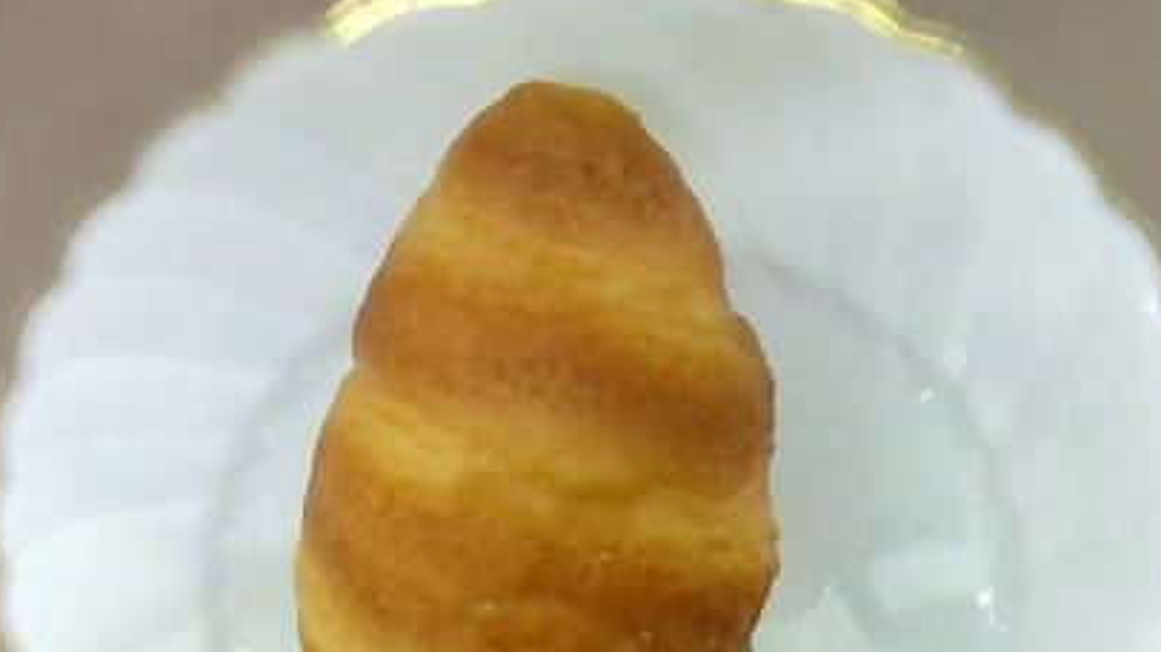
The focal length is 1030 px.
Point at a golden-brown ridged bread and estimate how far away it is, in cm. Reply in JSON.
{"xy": [539, 507], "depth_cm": 10.4}
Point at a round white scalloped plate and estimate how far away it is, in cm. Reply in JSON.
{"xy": [1025, 507], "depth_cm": 13.5}
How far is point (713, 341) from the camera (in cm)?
10.5
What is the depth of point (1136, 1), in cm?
11.4
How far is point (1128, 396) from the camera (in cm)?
12.4
